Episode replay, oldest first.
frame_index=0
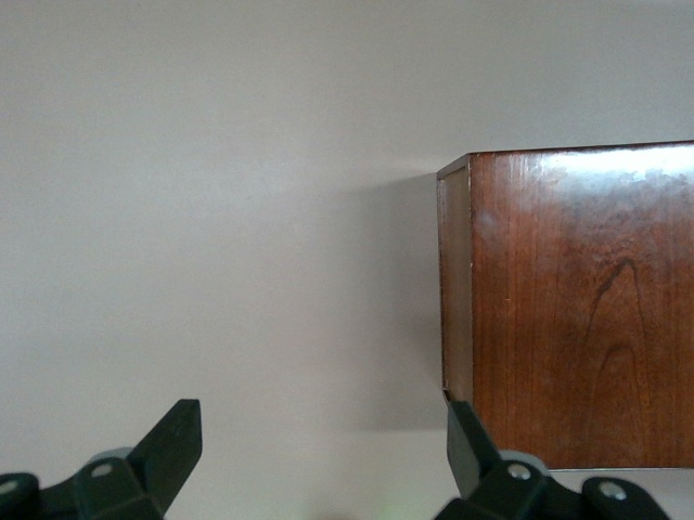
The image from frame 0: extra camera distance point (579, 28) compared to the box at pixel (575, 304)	0.160 m
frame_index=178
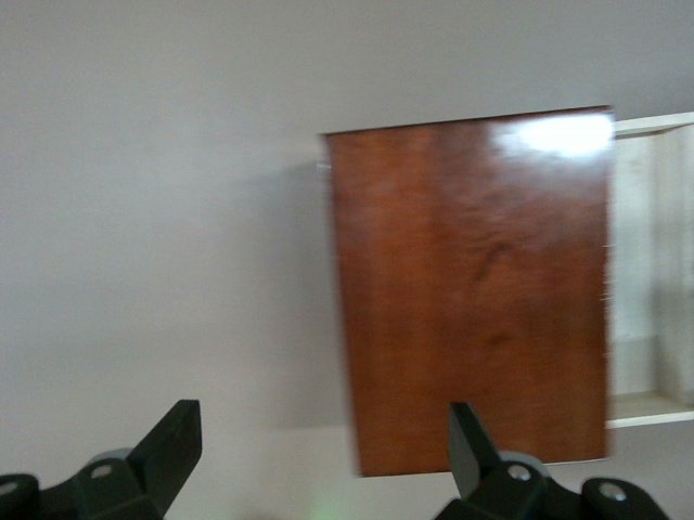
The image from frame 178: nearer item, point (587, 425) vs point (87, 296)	point (587, 425)
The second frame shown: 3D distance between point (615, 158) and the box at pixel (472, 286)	0.240 m
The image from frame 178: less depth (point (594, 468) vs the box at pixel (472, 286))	the box at pixel (472, 286)
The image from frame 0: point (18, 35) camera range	0.633 m
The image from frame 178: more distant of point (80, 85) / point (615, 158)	point (80, 85)
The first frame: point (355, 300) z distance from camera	0.656 m
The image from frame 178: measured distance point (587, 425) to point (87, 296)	0.682 m
